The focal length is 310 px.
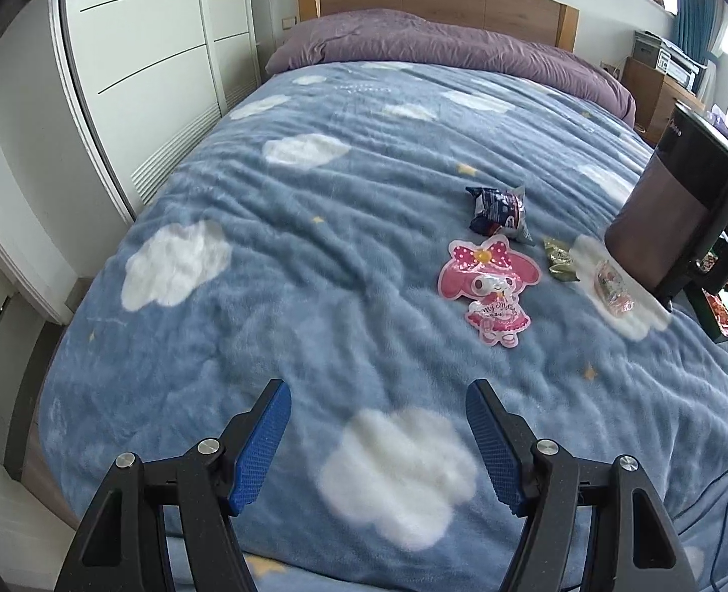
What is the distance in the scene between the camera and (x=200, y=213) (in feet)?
1.269

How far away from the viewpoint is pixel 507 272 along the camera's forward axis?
0.942 feet

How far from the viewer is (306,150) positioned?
0.455 meters

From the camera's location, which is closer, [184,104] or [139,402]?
[139,402]

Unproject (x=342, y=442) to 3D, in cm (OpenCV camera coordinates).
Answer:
(-1.7, 10.7, 20.8)

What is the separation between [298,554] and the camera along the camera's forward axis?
158mm

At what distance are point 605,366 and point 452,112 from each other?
0.557 m

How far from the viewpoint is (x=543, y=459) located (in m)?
0.064

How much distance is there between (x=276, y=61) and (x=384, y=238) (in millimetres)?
1110

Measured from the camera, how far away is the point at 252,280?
0.306m

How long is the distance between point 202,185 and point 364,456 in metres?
0.457

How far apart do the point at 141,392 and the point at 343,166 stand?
0.380 metres

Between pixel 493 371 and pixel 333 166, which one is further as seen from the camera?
pixel 333 166

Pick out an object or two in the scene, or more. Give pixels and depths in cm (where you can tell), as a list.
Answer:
- pink cartoon-girl pouch (490, 287): 27.5 cm
- dark blue packet (500, 212): 30.4 cm
- small olive packet (560, 259): 28.1 cm
- clear pink candy pack (613, 287)
- tall dark kettle-like jug (676, 217)

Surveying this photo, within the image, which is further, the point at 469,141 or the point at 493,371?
the point at 469,141

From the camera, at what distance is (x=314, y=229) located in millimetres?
335

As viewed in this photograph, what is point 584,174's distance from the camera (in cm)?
41.3

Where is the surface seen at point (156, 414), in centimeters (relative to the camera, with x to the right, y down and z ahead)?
(-19.3, 10.7, 22.3)
